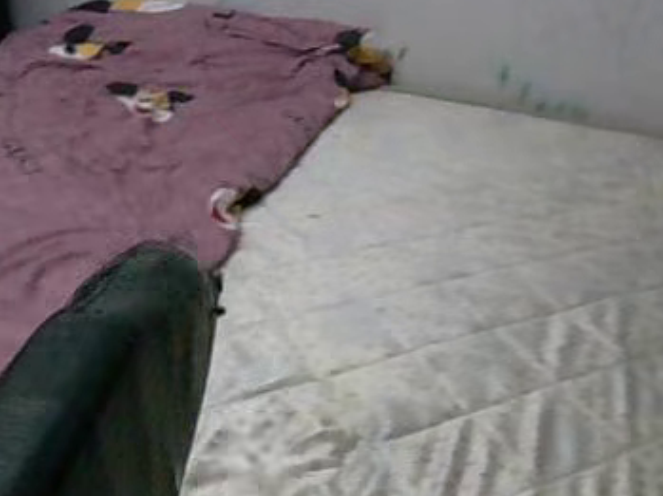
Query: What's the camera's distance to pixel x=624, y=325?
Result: 77.6 centimetres.
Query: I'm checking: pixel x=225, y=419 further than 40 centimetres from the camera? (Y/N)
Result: Y.
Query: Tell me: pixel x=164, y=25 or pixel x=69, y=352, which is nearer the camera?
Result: Pixel x=69, y=352.
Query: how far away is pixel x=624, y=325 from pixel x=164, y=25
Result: 96.5 centimetres.
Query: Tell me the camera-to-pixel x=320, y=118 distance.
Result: 120.5 centimetres.
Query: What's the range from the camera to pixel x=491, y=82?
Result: 132.5 centimetres.
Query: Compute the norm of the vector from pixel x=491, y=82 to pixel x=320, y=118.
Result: 33.1 centimetres.
